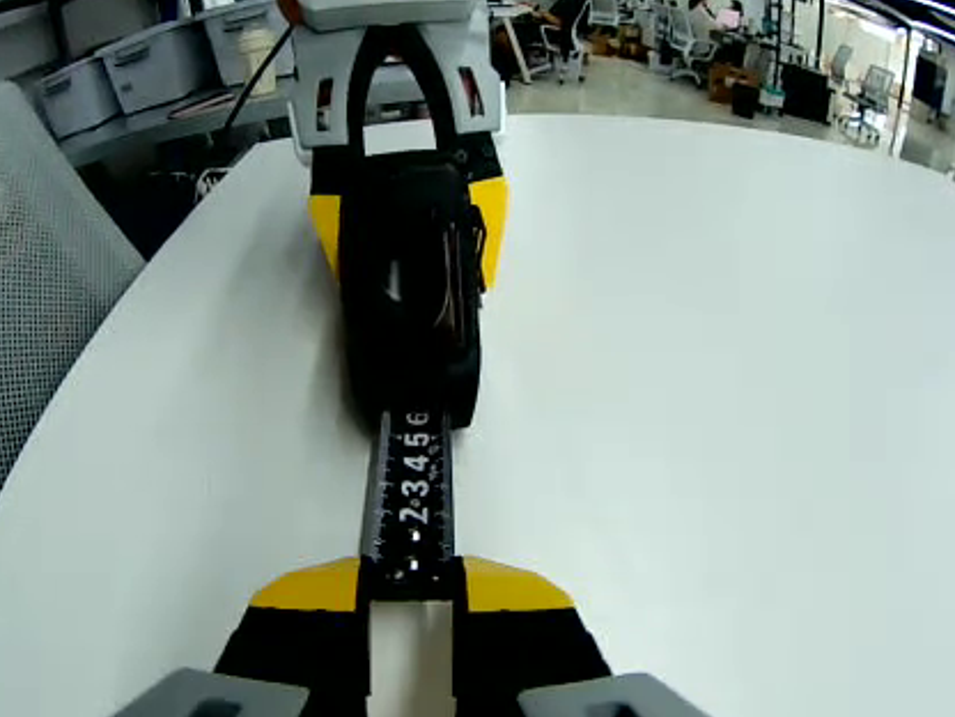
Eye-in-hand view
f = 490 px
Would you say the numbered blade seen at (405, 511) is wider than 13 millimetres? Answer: yes
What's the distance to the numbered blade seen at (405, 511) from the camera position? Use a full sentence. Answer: Looking through the camera, the numbered blade seen at (405, 511) is about 129 millimetres away.
